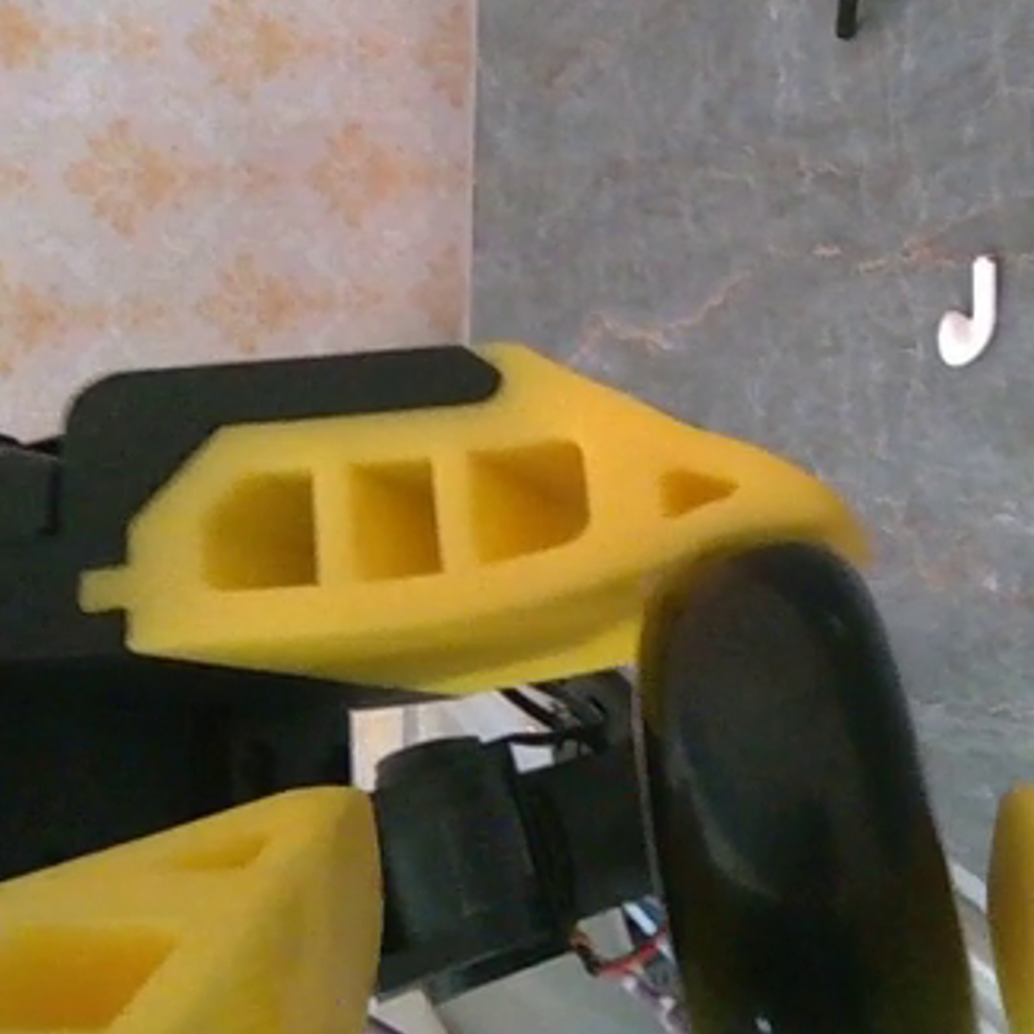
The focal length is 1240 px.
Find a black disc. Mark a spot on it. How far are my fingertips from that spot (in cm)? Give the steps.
Where the fingertips would meet: pixel (683, 843), depth ~ 9.3 cm
Black disc: pixel (810, 832), depth ~ 8.3 cm
Ahead = object depth - fingertip depth = 8.3 - 9.3 = -1.0 cm
Right of the fingertips ~ 0.8 cm
Down from the fingertips ~ -0.5 cm
Straight-line distance = sqrt(ahead**2 + right**2 + down**2) = sqrt((-1.0)**2 + 0.8**2 + (-0.5)**2) = 1.4 cm
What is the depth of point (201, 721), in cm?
13.3
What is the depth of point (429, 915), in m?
0.43
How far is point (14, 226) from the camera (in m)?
0.62
